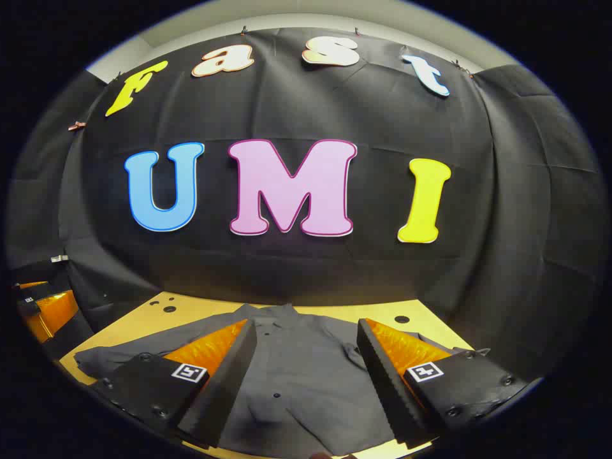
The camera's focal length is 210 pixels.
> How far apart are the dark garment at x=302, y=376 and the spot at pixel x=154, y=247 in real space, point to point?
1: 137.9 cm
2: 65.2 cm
2
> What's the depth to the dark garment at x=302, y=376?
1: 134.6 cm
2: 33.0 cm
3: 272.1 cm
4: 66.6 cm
2
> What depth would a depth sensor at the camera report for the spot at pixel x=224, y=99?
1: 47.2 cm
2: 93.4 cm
1
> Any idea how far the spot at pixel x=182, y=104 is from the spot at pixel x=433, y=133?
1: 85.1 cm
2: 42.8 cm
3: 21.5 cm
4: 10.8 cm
1
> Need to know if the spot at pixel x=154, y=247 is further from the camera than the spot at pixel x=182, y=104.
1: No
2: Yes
2
